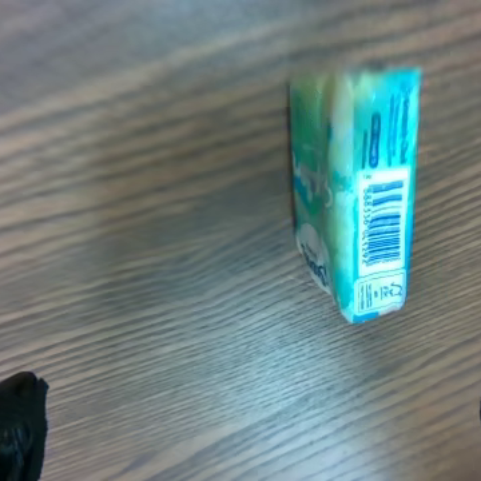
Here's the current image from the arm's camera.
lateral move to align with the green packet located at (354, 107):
Right: 2.1 cm.
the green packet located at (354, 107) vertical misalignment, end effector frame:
Up: 5.5 cm.
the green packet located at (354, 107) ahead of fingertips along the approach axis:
4.9 cm.
